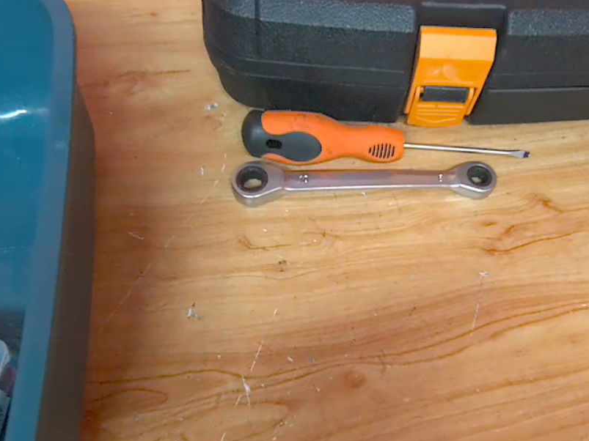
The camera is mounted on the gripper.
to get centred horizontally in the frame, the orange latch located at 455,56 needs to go left.
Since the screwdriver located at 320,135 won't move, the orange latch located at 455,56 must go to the left in the image to meet it.
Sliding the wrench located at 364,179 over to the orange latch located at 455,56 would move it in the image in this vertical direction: up.
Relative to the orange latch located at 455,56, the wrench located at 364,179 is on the left in the image.
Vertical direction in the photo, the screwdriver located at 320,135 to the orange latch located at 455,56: up.
